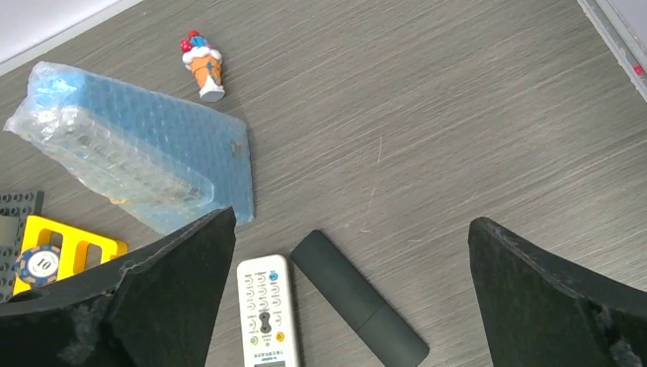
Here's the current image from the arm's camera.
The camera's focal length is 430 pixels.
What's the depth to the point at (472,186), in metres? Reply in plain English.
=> The point at (472,186) has a depth from the camera of 0.387 metres.
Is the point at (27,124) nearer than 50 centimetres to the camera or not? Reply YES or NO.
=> YES
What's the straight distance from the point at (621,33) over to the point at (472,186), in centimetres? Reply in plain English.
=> The distance of the point at (621,33) from the point at (472,186) is about 20.1 centimetres.
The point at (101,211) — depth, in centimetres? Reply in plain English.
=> Relative to the camera, the point at (101,211) sits at a depth of 49.9 centimetres.
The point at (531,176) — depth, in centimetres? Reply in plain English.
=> The camera sees the point at (531,176) at a depth of 37.3 centimetres.
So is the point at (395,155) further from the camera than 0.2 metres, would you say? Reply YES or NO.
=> YES
